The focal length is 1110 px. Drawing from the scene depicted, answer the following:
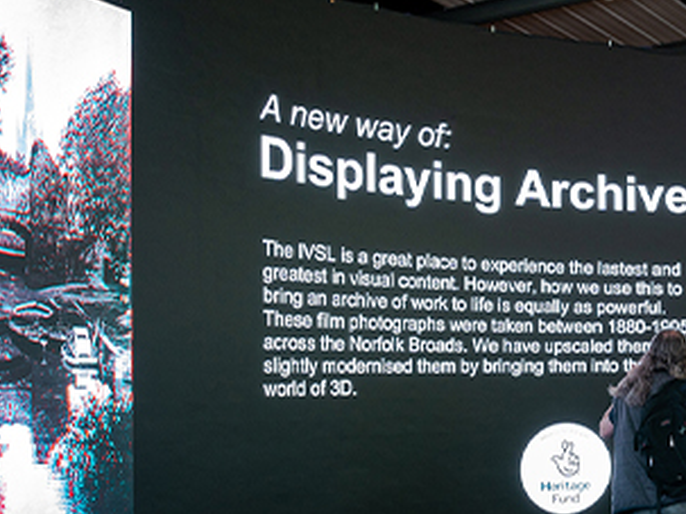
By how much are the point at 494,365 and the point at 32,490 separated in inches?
118

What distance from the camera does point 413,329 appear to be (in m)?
6.62

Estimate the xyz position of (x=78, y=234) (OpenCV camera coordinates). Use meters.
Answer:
(-1.12, -0.09, 5.17)

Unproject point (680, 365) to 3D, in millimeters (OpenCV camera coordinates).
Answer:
(1389, 447, 4425)

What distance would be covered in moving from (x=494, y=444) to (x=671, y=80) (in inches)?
111

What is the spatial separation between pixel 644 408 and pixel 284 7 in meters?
3.18

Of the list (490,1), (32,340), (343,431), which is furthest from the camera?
(490,1)

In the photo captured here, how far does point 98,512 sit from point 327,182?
7.32ft

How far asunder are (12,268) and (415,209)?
261 cm

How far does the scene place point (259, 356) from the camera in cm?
603

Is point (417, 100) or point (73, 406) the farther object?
point (417, 100)

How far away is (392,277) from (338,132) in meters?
0.88

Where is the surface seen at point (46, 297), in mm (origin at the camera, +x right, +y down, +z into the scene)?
(-1205, 180, 4959)

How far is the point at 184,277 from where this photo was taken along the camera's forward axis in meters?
5.75

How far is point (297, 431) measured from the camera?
616 centimetres

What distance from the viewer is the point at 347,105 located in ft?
21.5

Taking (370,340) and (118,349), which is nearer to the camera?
(118,349)

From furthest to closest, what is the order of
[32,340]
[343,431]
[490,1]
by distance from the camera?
[490,1], [343,431], [32,340]

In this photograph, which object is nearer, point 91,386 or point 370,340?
point 91,386

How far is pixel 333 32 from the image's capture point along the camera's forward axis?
655cm

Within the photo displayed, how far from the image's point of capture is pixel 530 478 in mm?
6889

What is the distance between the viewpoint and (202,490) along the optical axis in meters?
5.71

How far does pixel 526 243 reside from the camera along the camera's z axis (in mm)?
7012
